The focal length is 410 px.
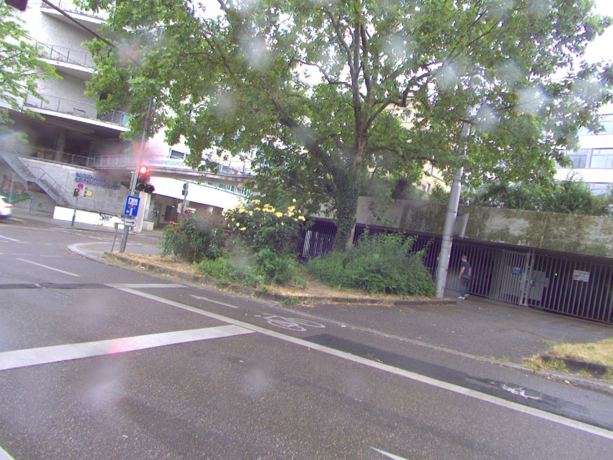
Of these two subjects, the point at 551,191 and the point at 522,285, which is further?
the point at 522,285

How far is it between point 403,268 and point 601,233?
8.55m

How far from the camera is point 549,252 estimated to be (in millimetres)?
17803

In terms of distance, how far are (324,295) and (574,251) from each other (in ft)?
37.3

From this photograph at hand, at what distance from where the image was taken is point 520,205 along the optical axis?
17.9 meters

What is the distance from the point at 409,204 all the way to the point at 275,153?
24.3 feet

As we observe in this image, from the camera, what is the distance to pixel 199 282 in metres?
11.3

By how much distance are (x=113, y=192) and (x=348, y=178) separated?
3109 cm

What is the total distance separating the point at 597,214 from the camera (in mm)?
15964

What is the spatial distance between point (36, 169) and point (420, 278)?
38671 millimetres

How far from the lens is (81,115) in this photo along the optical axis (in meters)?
41.7

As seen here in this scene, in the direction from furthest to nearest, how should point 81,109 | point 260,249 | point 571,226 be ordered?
point 81,109 → point 571,226 → point 260,249

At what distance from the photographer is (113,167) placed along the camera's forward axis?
37566 millimetres

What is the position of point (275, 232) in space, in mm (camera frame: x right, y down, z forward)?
(-804, 64, 11311)

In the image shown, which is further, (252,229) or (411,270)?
(411,270)

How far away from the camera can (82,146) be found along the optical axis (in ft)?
180

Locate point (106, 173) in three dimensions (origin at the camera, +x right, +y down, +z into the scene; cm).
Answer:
(-1829, -499, 4012)

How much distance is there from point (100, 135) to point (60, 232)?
72.2 ft

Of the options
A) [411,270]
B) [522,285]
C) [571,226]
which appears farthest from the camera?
[522,285]

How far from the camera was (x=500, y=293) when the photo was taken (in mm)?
19151

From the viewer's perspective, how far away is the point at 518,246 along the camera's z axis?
57.1 ft

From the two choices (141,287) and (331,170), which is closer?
(141,287)

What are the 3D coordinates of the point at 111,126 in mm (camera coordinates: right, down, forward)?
(-17250, -8867, 39042)
